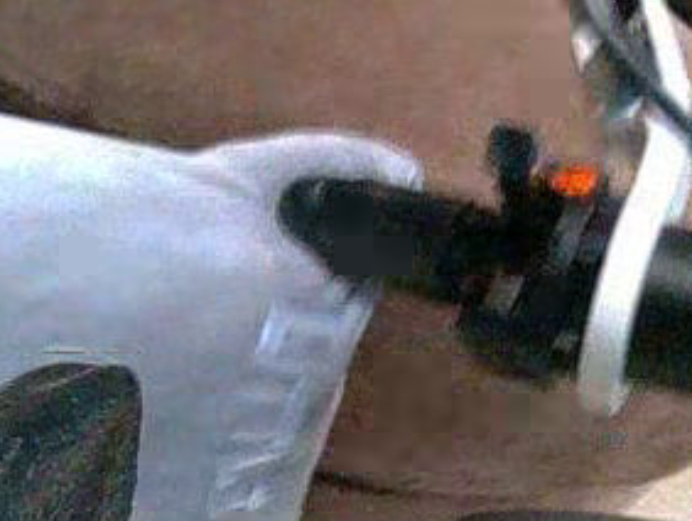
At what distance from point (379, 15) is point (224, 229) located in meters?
0.182

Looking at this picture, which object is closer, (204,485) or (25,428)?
(25,428)

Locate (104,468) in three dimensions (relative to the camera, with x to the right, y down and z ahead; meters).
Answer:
(-0.022, 0.019, 0.091)

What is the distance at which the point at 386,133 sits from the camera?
1.390ft

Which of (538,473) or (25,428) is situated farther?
(538,473)

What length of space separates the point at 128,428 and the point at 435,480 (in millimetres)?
426

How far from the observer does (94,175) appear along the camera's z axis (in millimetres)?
307

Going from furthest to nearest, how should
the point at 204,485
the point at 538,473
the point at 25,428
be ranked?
the point at 538,473 > the point at 204,485 > the point at 25,428

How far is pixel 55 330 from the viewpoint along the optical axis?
30.6 centimetres

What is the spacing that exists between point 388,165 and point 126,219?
9.0cm

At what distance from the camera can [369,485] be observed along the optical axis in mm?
507

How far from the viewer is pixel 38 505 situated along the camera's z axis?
0.242ft

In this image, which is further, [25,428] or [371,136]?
[371,136]

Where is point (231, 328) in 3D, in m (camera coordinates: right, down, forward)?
(-0.036, 0.023, 0.321)

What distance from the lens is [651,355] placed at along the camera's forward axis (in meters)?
0.271

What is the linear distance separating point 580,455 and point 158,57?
0.306 meters

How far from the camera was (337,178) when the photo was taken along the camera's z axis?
12.74 inches

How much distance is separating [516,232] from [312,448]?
11.5cm

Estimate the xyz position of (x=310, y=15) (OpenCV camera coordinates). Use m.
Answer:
(-0.015, -0.105, 0.439)

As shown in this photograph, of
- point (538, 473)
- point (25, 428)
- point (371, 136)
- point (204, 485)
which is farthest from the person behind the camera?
point (538, 473)

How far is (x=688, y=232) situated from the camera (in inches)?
10.68

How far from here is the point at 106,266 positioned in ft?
1.003

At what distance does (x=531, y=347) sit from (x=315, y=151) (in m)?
0.097
